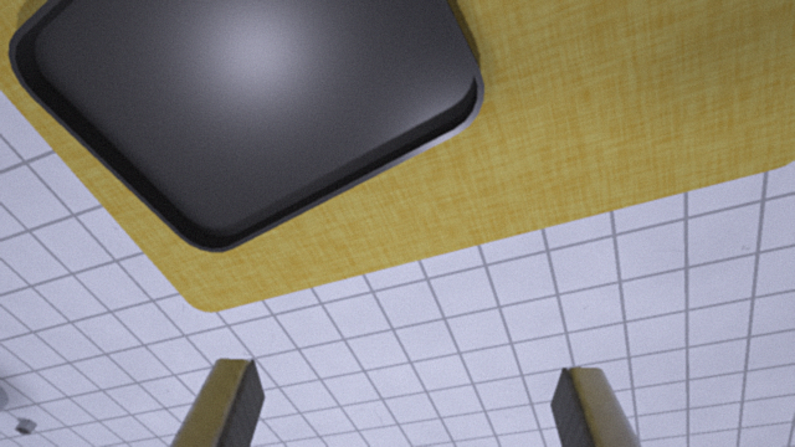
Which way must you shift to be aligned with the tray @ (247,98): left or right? Left.
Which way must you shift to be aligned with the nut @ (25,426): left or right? Left.
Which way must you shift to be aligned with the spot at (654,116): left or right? Right.
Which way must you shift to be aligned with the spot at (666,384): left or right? Right.
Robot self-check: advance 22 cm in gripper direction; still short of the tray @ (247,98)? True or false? False.
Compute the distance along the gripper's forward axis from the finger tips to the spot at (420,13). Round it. 0.13 m.
